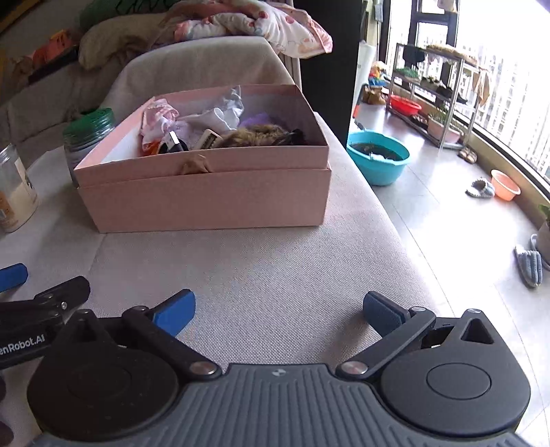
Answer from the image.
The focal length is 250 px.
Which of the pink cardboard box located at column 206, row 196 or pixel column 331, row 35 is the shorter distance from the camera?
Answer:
pink cardboard box located at column 206, row 196
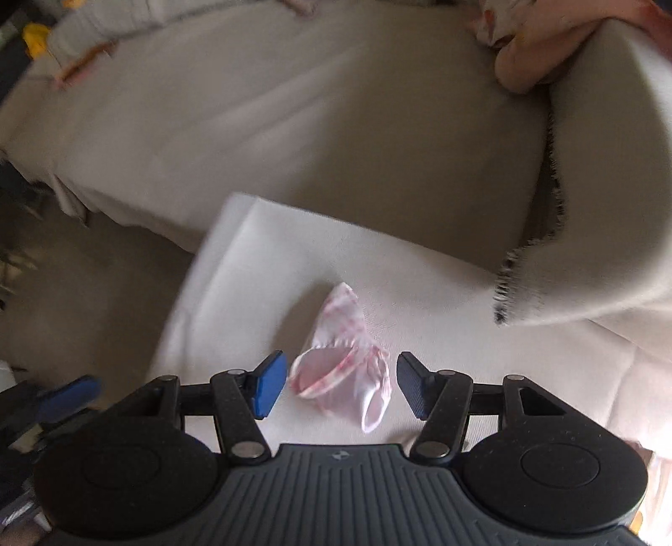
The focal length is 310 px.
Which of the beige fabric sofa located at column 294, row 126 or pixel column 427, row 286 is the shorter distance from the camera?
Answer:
pixel column 427, row 286
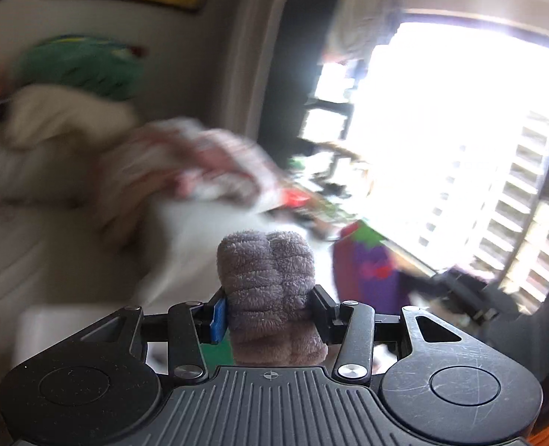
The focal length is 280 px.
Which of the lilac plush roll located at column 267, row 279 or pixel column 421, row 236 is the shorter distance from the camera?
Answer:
lilac plush roll located at column 267, row 279
